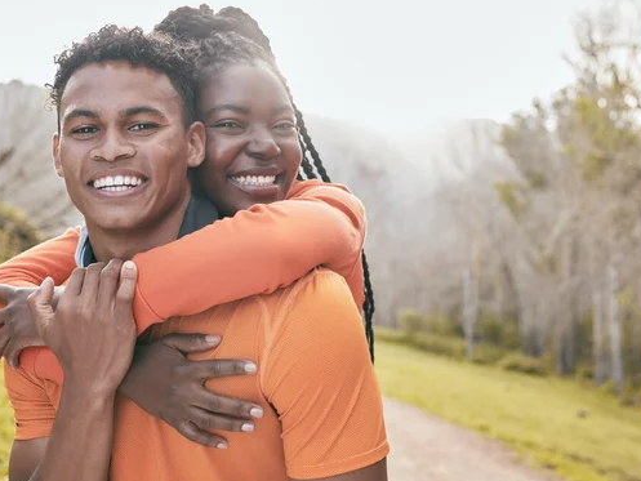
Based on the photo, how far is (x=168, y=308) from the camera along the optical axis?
1473 millimetres

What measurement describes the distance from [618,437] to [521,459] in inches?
227

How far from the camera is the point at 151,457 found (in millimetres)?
1539

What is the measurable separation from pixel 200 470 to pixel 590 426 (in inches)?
596

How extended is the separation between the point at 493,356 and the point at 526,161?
864 cm

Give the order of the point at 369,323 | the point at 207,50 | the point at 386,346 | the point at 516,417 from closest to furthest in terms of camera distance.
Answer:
1. the point at 207,50
2. the point at 369,323
3. the point at 516,417
4. the point at 386,346

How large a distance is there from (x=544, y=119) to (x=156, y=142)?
27.6 m

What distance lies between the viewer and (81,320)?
1481 mm

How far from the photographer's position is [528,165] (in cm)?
2833

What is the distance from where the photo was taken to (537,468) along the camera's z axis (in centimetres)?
910

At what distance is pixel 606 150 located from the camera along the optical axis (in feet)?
56.0

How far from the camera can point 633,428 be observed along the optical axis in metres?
16.1

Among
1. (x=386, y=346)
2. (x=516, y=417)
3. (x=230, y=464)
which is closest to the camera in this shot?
(x=230, y=464)

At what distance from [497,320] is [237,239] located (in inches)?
1304

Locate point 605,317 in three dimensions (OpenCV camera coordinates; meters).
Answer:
(11.55, 3.14, 27.63)

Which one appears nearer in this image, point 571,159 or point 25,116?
point 25,116

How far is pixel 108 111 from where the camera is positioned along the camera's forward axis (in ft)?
5.22

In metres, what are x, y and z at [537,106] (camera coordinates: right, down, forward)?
(8.68, -5.38, 27.23)

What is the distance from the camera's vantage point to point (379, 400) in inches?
55.6

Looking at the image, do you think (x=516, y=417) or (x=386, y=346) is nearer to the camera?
(x=516, y=417)

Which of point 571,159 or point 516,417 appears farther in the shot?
point 571,159

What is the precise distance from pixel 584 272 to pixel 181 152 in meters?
26.4

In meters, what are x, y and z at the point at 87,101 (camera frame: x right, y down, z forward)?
(-0.56, -0.34, 1.60)
